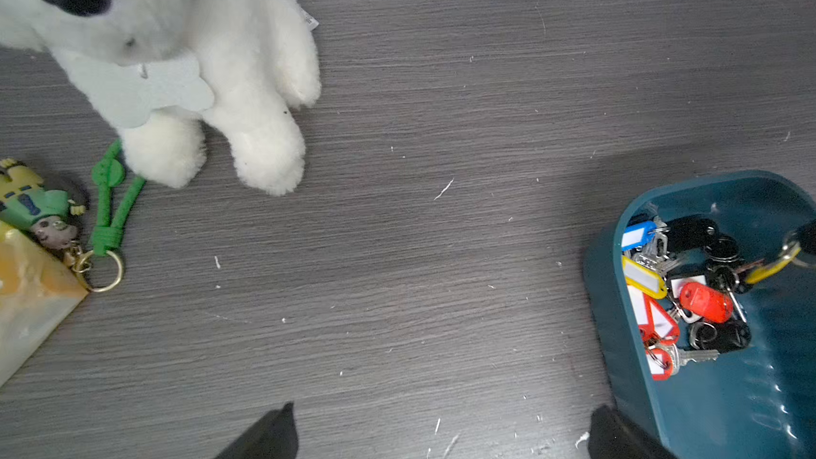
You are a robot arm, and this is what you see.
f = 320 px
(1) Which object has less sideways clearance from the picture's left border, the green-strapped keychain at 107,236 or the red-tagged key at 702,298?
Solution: the green-strapped keychain
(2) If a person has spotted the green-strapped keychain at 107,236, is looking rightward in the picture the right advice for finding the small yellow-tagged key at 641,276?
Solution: yes
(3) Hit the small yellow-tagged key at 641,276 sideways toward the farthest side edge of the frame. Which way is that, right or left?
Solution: left
